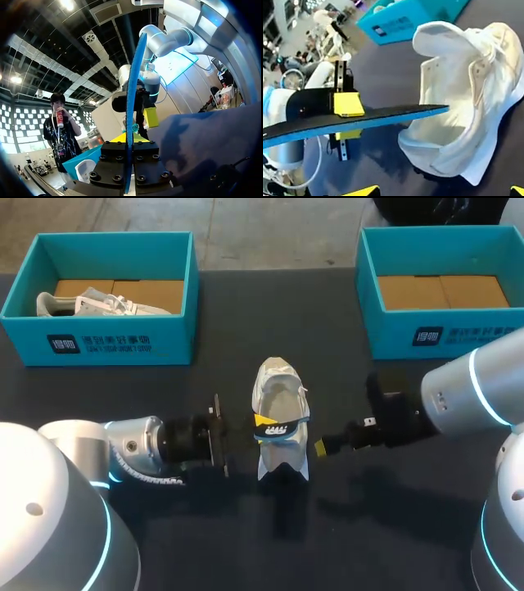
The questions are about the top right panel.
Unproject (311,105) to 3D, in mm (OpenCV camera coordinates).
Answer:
(-119, 6, 237)

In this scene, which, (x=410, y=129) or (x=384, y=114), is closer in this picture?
(x=384, y=114)

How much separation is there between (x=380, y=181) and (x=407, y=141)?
21.1cm

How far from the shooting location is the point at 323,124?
0.425 feet

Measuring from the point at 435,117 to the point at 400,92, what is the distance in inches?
9.08

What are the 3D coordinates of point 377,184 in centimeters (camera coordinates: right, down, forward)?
(-4.2, 17.5, 34.1)

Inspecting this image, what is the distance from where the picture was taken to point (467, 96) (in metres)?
0.22

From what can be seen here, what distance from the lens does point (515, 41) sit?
0.23m

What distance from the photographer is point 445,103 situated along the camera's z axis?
0.23 m

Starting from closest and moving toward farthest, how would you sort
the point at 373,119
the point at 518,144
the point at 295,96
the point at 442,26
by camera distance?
the point at 373,119 < the point at 442,26 < the point at 518,144 < the point at 295,96

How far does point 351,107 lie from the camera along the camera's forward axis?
0.16 m

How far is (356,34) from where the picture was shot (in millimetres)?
4458

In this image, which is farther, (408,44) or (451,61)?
(408,44)

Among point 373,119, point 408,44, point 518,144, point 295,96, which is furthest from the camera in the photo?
point 408,44

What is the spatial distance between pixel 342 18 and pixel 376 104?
7.47 metres

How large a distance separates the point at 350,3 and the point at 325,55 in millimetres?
5183

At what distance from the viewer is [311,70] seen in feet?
10.29

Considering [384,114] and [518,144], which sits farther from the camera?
[518,144]

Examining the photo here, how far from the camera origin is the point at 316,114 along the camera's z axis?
0.24 metres

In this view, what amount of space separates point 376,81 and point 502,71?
41.5cm

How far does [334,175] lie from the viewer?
0.48 meters

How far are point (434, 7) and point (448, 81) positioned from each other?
0.929ft

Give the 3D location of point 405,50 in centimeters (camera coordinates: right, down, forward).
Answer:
(3.2, -14.9, 55.1)
